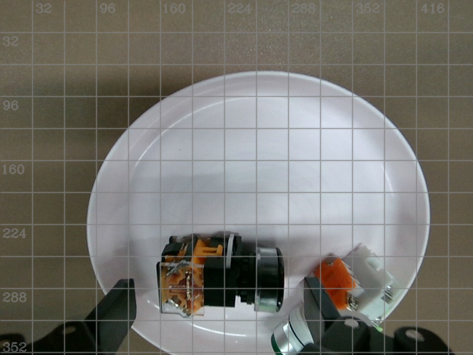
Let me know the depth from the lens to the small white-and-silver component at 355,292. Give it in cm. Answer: 15.2
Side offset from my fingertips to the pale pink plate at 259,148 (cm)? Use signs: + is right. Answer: 2.2
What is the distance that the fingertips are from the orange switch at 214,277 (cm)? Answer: 2.0
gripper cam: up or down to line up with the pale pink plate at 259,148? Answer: up
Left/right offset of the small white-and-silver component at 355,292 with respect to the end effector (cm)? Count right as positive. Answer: 7.3
